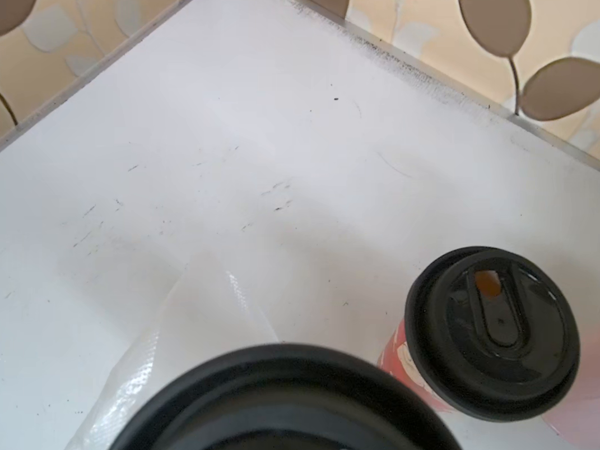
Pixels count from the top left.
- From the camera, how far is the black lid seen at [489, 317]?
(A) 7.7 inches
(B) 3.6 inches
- A
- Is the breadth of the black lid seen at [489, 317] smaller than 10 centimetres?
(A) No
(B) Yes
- B
